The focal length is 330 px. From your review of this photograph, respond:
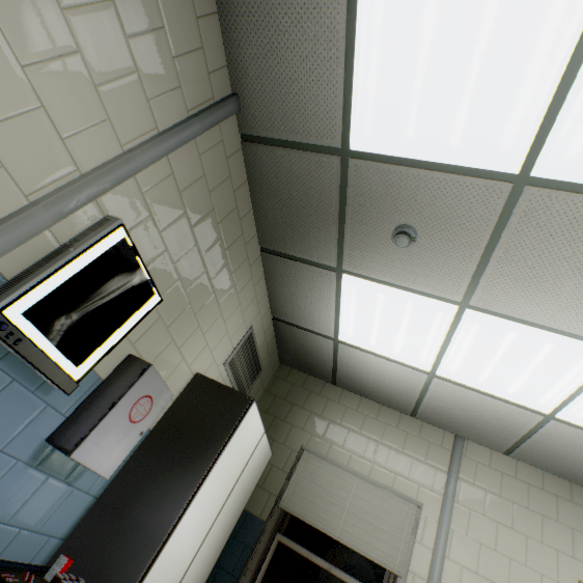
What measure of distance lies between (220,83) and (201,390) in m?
2.14

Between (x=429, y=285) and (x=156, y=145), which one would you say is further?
(x=429, y=285)

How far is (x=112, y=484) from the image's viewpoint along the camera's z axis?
2.16 m

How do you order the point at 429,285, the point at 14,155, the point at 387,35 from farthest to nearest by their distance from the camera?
the point at 429,285 → the point at 387,35 → the point at 14,155

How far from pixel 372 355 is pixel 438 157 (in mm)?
2092

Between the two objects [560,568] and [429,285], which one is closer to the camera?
[429,285]

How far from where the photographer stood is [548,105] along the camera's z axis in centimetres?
153

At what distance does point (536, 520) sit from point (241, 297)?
3583 mm

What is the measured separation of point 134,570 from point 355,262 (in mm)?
2449

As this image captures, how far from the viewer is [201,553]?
2.44 m

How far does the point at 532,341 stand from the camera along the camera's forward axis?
2397 mm

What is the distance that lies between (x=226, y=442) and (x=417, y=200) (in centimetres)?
207

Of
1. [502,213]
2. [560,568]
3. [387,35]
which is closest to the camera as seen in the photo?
[387,35]

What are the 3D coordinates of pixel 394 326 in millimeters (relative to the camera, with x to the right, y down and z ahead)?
(936, 318, 2978)

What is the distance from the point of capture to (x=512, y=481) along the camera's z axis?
3343 millimetres

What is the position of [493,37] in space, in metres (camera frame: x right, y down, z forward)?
(0.88, -1.11, 1.48)

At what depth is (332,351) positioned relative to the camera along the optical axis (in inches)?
147

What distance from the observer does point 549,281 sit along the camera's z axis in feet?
6.73

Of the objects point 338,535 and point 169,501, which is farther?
point 338,535

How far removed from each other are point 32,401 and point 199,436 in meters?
1.08

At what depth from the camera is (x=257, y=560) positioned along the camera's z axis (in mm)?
3057

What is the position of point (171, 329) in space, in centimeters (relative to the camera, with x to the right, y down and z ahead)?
(-84, 27, 235)

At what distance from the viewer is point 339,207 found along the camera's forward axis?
8.01ft
